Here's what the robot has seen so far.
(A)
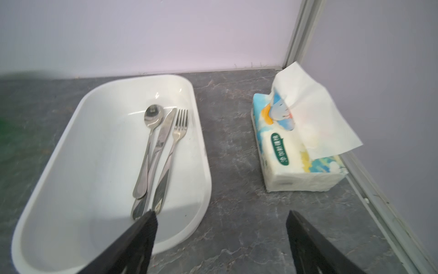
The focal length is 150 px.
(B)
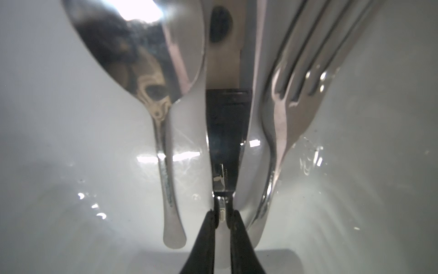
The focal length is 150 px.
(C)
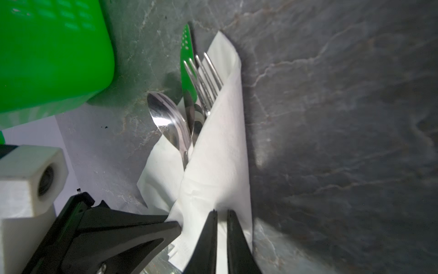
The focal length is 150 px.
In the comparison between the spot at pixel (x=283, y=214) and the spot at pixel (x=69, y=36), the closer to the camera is the spot at pixel (x=283, y=214).
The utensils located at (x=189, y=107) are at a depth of 104 millimeters.
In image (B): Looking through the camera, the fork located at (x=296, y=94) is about 56 millimeters away.
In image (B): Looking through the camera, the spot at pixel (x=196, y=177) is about 83 millimeters away.
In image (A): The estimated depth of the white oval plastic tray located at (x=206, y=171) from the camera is 162 millimeters.
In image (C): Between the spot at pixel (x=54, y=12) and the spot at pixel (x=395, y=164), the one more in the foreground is the spot at pixel (x=395, y=164).
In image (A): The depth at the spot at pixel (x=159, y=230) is 183 millimeters.
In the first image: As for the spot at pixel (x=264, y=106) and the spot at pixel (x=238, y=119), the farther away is the spot at pixel (x=238, y=119).
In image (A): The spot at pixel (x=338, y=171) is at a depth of 176 millimeters.
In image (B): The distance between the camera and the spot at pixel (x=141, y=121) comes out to 66 millimeters.
